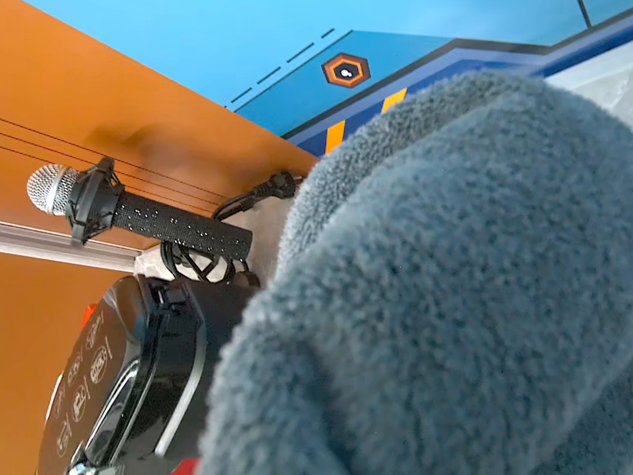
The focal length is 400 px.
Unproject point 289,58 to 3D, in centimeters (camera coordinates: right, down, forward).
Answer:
(-2.3, -15.2, 37.2)

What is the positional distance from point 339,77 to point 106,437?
0.33m

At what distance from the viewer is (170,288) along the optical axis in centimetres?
32.7

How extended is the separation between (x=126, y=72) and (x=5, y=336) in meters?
0.64

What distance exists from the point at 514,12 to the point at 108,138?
45.8 centimetres

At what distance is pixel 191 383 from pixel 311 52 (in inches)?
10.75

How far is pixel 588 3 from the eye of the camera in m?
0.29

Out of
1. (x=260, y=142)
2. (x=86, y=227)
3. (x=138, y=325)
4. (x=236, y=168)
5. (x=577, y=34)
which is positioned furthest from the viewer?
(x=236, y=168)

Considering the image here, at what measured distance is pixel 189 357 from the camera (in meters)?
0.31

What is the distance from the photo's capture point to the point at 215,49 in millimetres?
367

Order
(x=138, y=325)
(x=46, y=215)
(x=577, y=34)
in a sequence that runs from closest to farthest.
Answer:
(x=138, y=325) → (x=577, y=34) → (x=46, y=215)

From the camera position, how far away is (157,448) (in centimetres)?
32.1

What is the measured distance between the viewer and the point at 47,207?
1.485 ft

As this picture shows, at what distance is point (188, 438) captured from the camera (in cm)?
32.6

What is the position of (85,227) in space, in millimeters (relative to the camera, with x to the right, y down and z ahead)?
(-233, -9, 444)

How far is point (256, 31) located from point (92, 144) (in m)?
0.29

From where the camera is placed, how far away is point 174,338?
11.87 inches

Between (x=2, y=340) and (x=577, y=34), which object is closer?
(x=577, y=34)

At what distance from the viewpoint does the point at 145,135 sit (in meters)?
0.51

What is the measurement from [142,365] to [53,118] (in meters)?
0.33

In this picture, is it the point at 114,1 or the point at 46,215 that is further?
the point at 46,215

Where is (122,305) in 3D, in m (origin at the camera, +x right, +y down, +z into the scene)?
(-0.139, 0.046, 0.314)

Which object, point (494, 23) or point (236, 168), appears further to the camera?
point (236, 168)
